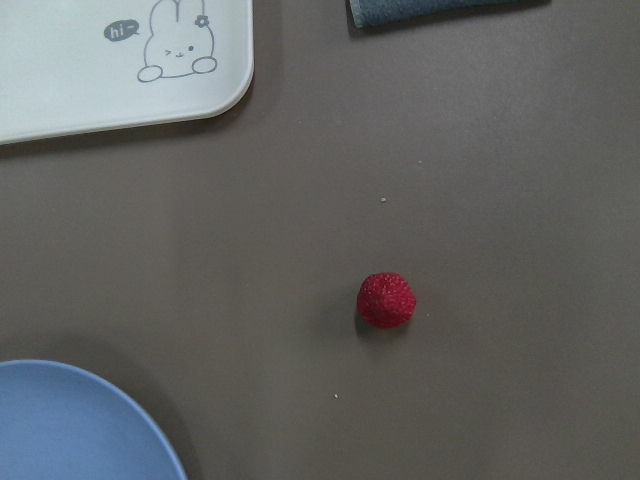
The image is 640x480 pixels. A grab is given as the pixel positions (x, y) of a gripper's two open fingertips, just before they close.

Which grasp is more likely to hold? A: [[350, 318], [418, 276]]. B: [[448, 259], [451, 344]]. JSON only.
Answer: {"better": "A", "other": "misses"}

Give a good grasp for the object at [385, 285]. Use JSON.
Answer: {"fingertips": [[379, 347], [393, 255]]}

